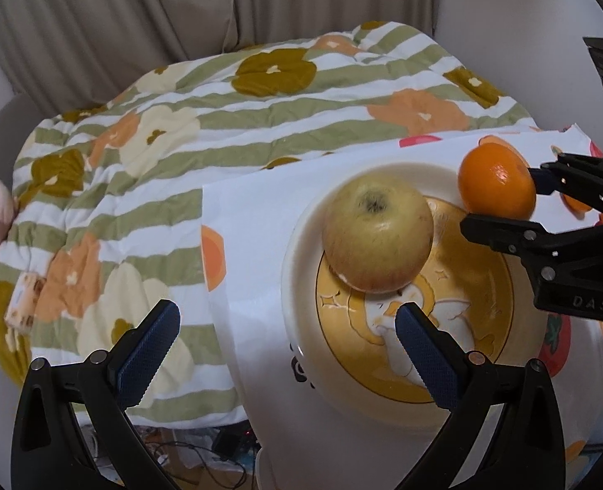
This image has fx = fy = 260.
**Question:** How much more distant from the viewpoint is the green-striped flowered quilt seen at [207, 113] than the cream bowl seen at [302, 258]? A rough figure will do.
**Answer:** approximately 0.41 m

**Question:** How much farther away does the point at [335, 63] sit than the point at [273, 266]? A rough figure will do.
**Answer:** approximately 0.40 m

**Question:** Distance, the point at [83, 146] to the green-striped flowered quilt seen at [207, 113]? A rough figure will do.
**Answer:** approximately 0.48 m

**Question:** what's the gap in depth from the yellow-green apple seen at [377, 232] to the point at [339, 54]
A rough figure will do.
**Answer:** approximately 0.47 m

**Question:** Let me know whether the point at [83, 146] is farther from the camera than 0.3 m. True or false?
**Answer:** true

